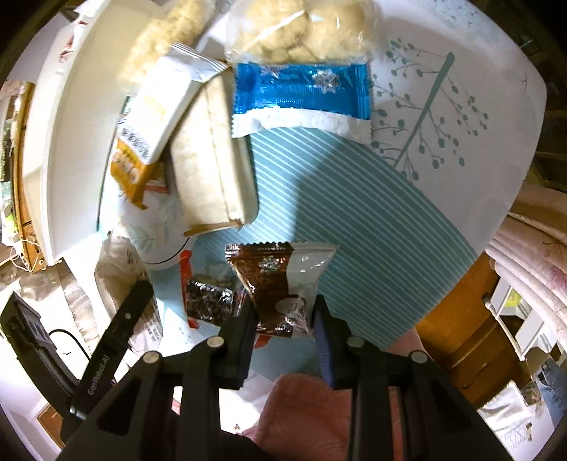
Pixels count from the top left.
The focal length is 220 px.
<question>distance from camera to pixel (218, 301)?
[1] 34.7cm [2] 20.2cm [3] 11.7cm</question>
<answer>[2] 20.2cm</answer>
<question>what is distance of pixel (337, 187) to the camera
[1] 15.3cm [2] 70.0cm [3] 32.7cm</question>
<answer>[1] 15.3cm</answer>
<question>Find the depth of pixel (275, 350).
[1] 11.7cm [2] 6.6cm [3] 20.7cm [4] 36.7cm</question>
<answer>[3] 20.7cm</answer>
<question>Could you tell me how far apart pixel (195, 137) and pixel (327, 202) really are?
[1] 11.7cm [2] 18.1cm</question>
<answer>[1] 11.7cm</answer>
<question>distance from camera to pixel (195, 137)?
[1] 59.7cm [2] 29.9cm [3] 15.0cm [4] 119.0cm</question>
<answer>[3] 15.0cm</answer>
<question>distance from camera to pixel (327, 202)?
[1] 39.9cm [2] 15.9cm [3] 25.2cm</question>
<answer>[2] 15.9cm</answer>
